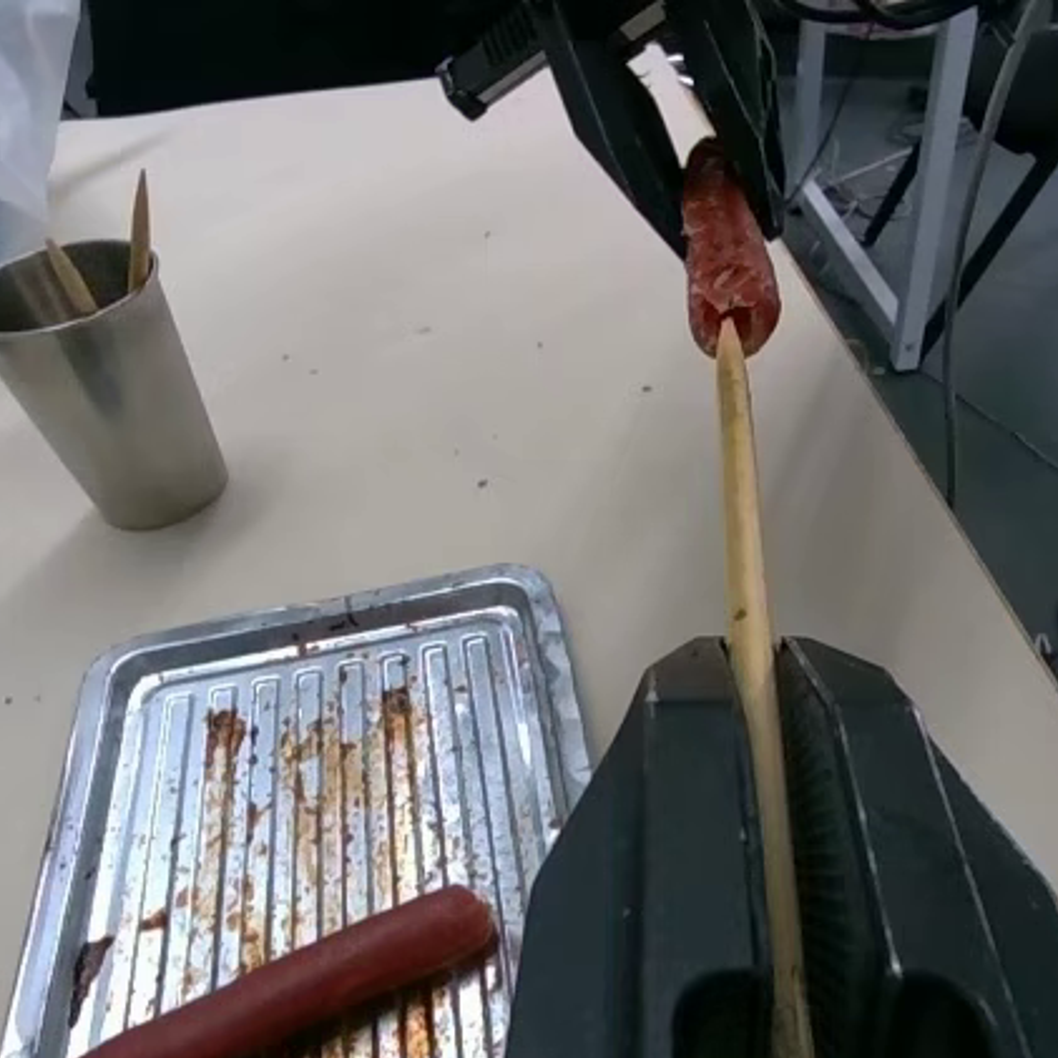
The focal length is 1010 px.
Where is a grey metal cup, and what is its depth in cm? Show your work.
Pixel: (106, 388)
Opposite edges: (43, 252), (133, 530)
Size in pixels = √((133 - 43)² + (530 - 252)²) = 292 px
Actual size ≈ 9.6 cm
Distance = focal length × actual size / size in pixels = 1010 × 9.6 / 292 = 33.2 cm
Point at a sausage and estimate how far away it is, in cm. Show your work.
Pixel: (441, 931)
Opposite edges: (254, 972), (287, 1039)
Size in pixels = √((287 - 254)² + (1039 - 972)²) = 75 px
Actual size ≈ 1.6 cm
Distance = focal length × actual size / size in pixels = 1010 × 1.6 / 75 = 21.5 cm
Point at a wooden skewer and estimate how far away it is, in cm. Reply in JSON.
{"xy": [139, 245], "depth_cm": 32.3}
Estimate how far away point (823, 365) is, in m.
0.400
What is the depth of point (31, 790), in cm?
28.0
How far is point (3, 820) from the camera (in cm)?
27.3
